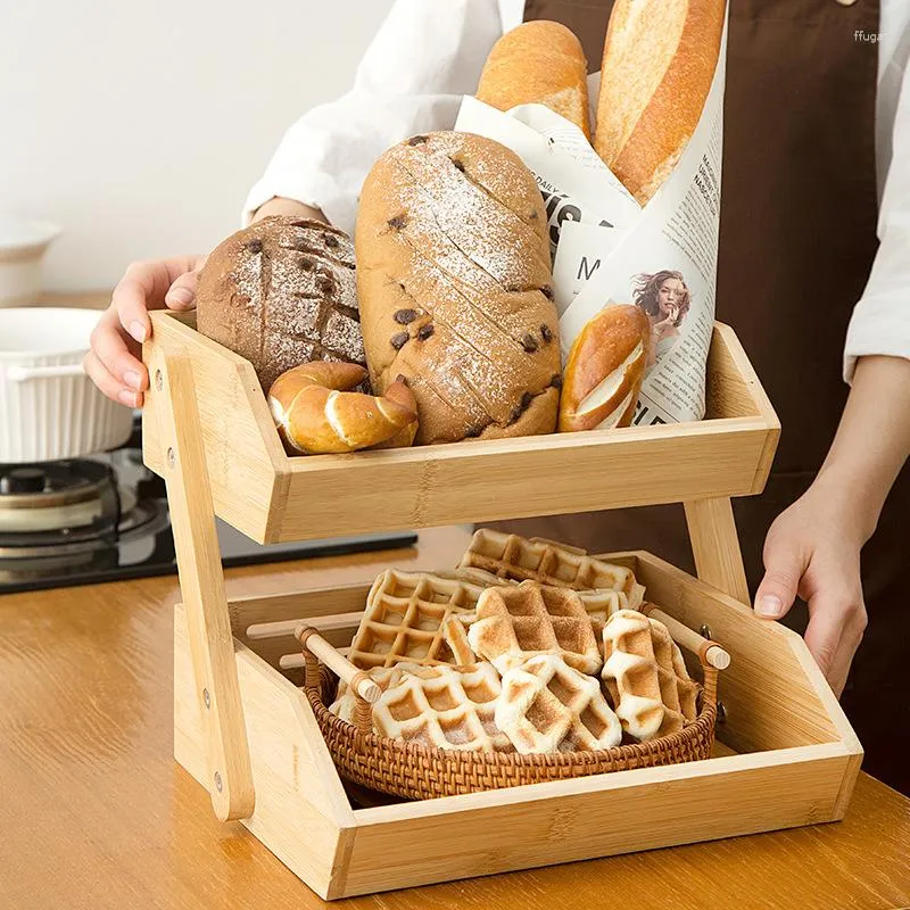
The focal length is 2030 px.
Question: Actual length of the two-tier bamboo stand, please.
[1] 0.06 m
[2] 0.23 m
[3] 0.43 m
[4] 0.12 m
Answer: 3

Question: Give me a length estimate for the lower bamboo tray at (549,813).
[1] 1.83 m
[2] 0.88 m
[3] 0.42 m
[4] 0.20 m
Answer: 3

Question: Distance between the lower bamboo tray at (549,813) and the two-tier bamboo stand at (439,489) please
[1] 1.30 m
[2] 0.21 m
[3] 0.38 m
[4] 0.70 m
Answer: 2

